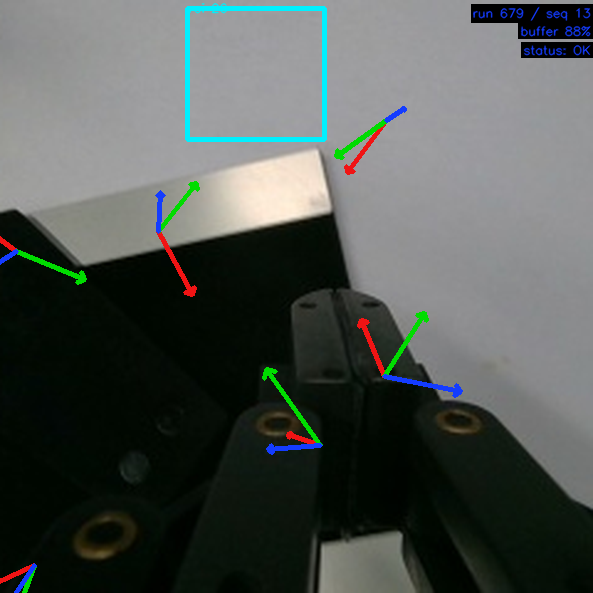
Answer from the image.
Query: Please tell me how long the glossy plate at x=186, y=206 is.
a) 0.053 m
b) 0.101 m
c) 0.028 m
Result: b
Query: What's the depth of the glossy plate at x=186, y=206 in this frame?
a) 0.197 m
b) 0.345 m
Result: a
